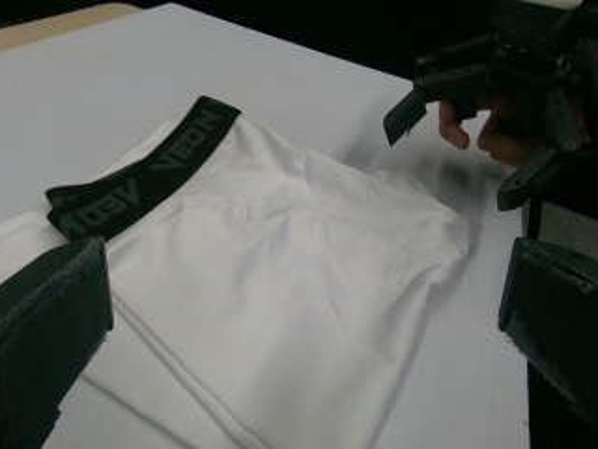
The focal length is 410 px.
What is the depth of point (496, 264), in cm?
28.9
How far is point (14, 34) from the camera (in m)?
0.471
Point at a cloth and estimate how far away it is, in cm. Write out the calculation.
Position in the image: (281, 266)
Endpoints: (129, 226), (409, 364)
Apparent size = sqrt((409 - 129)**2 + (364 - 226)**2) = 312 px
Actual size ~ 18.1 cm
Distance from the camera = focal length * actual size / apparent size = 410 * 18.1 / 312 = 23.8 cm
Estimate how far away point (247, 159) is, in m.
0.311
